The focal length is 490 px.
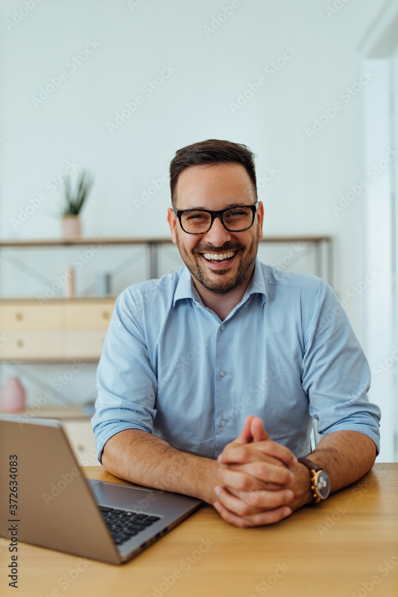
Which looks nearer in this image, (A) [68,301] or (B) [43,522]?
(B) [43,522]

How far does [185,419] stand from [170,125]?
2455 millimetres

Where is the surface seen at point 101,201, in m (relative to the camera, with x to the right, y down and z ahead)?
(-0.66, -0.65, 3.28)

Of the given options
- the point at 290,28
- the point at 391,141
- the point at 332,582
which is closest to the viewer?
the point at 332,582

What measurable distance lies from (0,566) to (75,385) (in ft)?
8.82

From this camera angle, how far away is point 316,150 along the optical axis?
10.6 feet

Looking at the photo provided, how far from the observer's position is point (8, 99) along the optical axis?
10.8ft

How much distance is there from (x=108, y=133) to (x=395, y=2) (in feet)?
6.05

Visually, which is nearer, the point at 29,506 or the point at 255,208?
the point at 29,506

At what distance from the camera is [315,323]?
1.33m

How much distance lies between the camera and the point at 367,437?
115cm

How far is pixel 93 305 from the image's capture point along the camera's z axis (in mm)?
2959

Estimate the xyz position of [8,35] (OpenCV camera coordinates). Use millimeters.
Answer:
(-1266, -1748, 3240)

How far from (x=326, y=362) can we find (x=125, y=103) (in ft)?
8.56

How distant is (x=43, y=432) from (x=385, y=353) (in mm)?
2384

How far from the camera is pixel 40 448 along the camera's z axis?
657 mm

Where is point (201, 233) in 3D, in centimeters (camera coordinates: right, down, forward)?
(1, -18, 139)

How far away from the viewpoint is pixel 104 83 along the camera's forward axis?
10.7ft

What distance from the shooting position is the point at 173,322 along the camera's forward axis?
140cm

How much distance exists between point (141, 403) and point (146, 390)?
0.04 metres

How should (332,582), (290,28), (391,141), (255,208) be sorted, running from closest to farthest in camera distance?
1. (332,582)
2. (255,208)
3. (391,141)
4. (290,28)

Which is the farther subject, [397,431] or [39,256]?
[39,256]

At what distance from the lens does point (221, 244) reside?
1.37m
